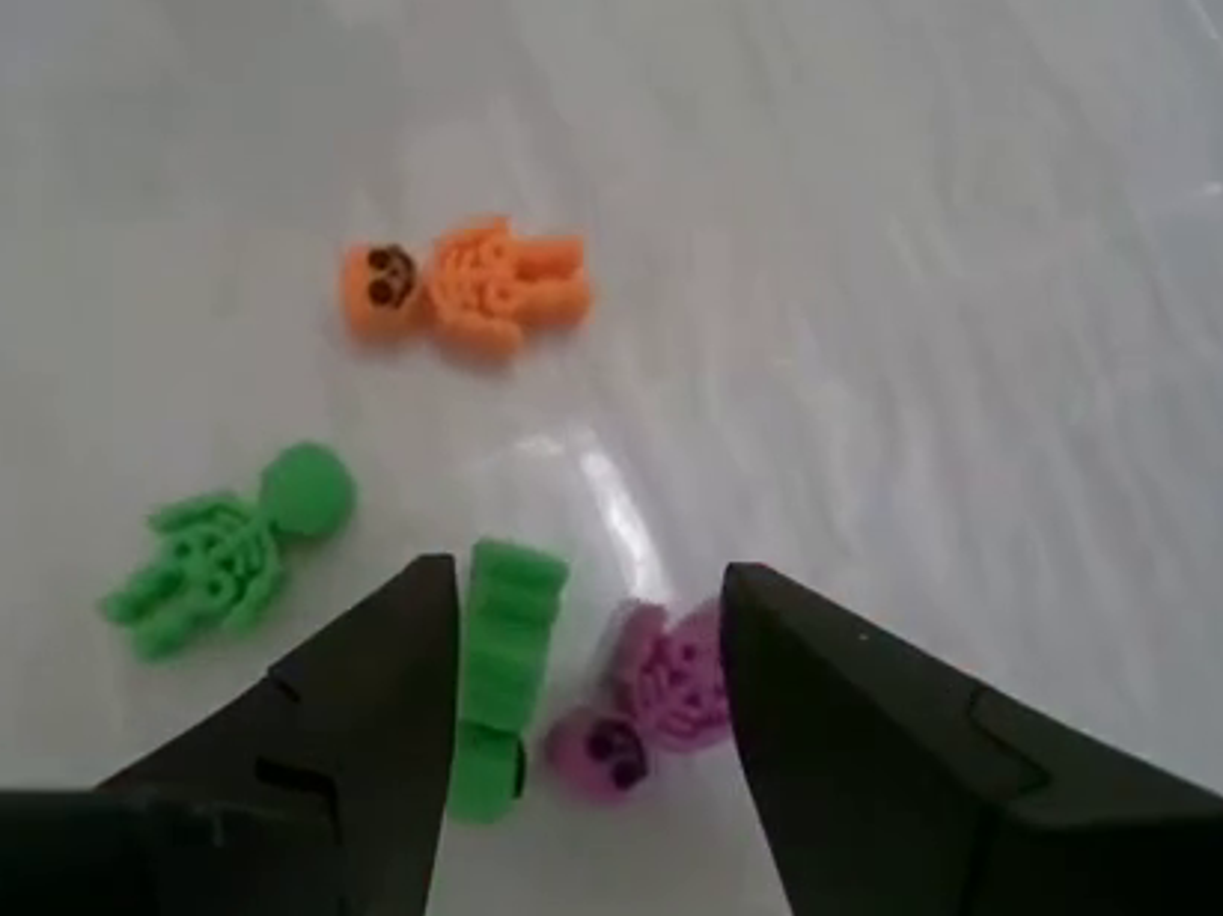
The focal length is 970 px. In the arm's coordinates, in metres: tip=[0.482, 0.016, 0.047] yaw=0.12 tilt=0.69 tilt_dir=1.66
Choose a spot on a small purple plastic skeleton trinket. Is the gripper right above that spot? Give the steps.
Small purple plastic skeleton trinket: pixel (641, 706)
Where the gripper would land: (584, 629)
Error right in the picture ≈ 0.006 m
Error up in the picture ≈ -0.011 m
Picture right, in the arm's axes = (cos(yaw), sin(yaw)) = (cos(0.12), sin(0.12)) = (0.993, 0.120)
Picture up, in the arm's axes = (-sin(yaw), cos(yaw)) = (-0.120, 0.993)
Move = error right × picture right + error up × picture up = 0.006 × (0.993, 0.120) + (-0.011) × (-0.120, 0.993) = (0.007, -0.010) m
Goal = tip + move = (0.482, 0.016) + (0.007, -0.010) = (0.489, 0.006) m
Distance to move = √(0.007² + (-0.010)²) = 0.012 m
Lined up (within 0.02 m)? 0.012 < 0.02, so yes
